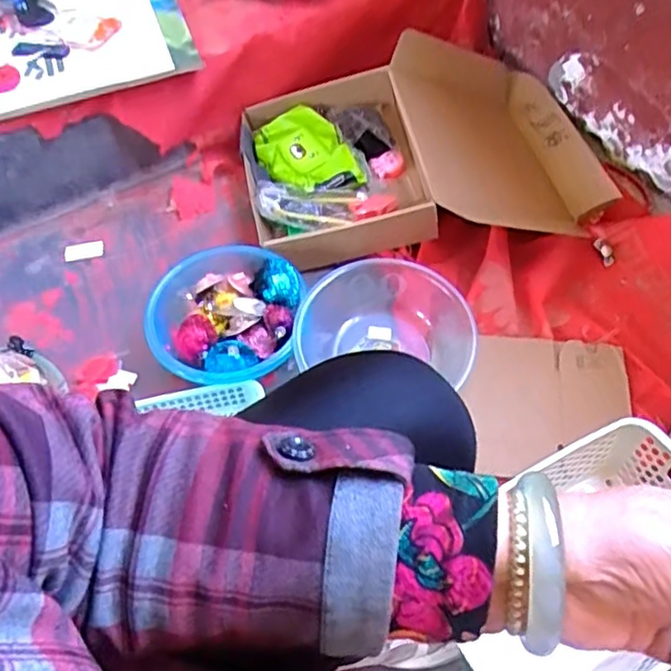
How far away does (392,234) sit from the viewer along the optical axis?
3.054 ft

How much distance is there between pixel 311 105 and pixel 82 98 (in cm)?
37.1

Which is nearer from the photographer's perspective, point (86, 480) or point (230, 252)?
point (86, 480)

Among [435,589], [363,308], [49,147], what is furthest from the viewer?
[49,147]

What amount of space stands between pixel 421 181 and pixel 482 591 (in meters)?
0.841

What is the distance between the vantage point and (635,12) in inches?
35.43

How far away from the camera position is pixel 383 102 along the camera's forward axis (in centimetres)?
106.4

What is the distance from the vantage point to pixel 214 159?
3.575ft

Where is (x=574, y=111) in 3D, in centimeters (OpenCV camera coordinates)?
(41.4, -38.7, 109.0)

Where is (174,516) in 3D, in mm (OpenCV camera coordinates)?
(-70, 79, 276)

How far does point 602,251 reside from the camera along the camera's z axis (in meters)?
0.966

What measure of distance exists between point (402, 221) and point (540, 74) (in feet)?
1.517

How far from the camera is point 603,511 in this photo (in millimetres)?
258

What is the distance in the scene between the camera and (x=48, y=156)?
1013mm

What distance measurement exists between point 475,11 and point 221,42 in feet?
1.577

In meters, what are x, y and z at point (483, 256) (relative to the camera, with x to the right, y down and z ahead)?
(0.221, -0.117, 0.937)

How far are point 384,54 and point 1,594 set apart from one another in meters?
1.097

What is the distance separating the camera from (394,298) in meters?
0.915

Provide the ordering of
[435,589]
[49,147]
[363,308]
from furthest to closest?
[49,147] → [363,308] → [435,589]

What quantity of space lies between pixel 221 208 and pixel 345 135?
0.774ft

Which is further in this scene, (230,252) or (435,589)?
(230,252)

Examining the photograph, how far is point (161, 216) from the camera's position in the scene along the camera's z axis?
1.076 meters

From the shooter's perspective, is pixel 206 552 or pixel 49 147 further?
pixel 49 147
